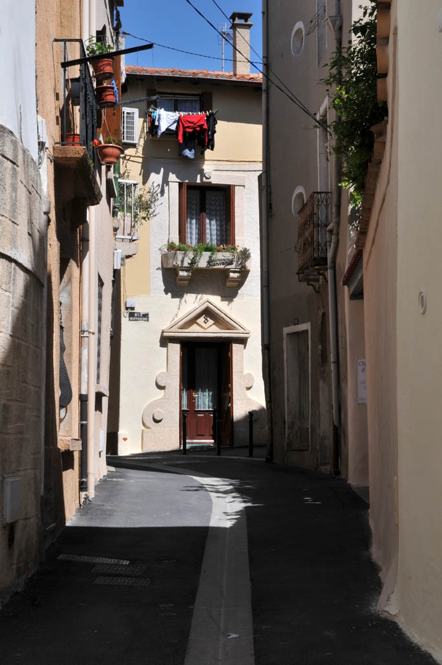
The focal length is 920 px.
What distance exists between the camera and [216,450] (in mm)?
20906

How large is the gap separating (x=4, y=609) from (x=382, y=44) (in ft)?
15.8

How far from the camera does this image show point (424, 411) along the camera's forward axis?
16.1 ft

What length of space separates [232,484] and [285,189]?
24.1 ft

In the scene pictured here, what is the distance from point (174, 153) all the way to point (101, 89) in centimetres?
1251

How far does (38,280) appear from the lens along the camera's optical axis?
23.0ft

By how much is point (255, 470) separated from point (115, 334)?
8.51m

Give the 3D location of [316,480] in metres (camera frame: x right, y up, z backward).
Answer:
(1.41, -2.19, -13.58)

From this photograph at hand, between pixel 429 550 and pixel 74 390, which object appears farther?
pixel 74 390

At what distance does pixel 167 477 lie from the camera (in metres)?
13.9

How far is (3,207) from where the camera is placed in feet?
19.2

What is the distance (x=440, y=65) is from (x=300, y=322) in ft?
42.9

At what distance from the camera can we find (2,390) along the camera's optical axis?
5.89m

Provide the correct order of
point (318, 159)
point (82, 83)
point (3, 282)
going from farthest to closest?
point (318, 159), point (82, 83), point (3, 282)

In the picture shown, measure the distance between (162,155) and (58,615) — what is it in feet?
63.7

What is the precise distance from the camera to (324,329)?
53.0 ft

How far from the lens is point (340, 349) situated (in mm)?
14352

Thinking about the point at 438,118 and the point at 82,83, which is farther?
the point at 82,83

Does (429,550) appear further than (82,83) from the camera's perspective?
No

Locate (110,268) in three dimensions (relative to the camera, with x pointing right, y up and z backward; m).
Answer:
(-1.87, 1.09, -15.60)

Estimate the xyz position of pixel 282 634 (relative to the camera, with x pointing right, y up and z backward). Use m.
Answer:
(0.35, -1.73, -5.26)

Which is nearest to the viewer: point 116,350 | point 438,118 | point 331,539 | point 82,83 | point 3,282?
point 438,118

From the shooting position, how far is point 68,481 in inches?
372
